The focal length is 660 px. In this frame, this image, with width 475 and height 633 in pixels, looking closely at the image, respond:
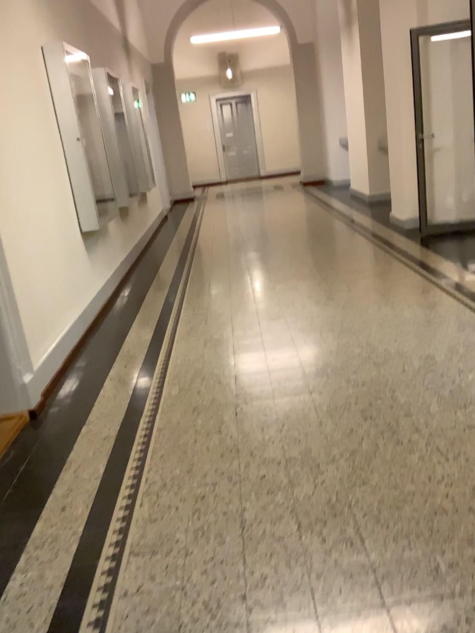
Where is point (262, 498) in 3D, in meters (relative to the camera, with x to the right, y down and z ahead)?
(0.10, 0.70, 2.51)

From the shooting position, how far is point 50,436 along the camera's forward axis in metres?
3.34

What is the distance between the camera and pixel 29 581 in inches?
87.1

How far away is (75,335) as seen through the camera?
463cm

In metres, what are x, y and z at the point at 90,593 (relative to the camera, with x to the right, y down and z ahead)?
(-0.47, 0.89, 2.11)

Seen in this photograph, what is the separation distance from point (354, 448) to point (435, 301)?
86.7 inches

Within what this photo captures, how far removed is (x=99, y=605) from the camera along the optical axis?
2.04 meters

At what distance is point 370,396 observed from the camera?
329cm

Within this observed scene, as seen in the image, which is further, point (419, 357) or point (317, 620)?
point (419, 357)

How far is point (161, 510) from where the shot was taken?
2.53m

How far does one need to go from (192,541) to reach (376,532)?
2.11 ft

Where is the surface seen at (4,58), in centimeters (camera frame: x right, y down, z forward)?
(-149, -165, 424)

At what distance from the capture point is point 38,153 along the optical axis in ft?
15.5

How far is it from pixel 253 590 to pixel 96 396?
6.63 feet

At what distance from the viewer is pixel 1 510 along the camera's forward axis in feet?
8.78

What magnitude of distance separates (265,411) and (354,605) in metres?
1.46

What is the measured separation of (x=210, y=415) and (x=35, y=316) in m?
1.52

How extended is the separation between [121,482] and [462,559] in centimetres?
142

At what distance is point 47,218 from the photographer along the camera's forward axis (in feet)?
15.5
